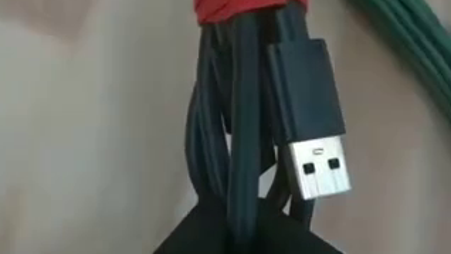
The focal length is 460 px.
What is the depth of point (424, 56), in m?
0.172
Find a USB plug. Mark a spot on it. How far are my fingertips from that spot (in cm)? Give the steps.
Where the fingertips would meet: at (233, 214), depth ≈ 10.9 cm
USB plug: at (314, 142), depth ≈ 9.7 cm
Forward = object depth - fingertip depth = 9.7 - 10.9 = -1.2 cm
Right of the fingertips ≈ 1.6 cm
Down from the fingertips ≈ -1.7 cm
Distance = √(forward² + right² + down²) = √((-1.2)² + 1.6² + (-1.7)²) = 2.6 cm
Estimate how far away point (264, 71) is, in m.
0.097
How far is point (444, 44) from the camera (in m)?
0.170
